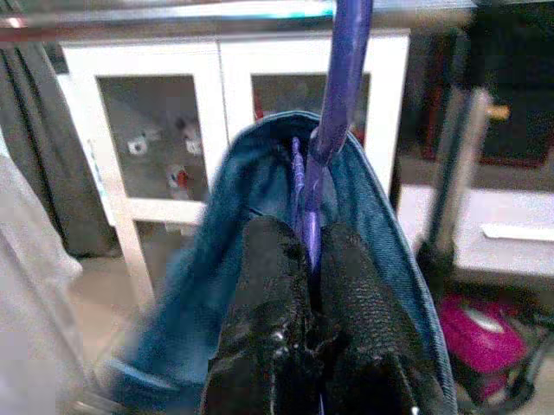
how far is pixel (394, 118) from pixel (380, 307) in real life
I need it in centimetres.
approx. 68.4 centimetres
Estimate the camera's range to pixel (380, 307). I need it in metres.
approx. 0.062 metres
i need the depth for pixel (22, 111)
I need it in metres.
approx. 1.175 metres
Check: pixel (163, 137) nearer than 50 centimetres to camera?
no
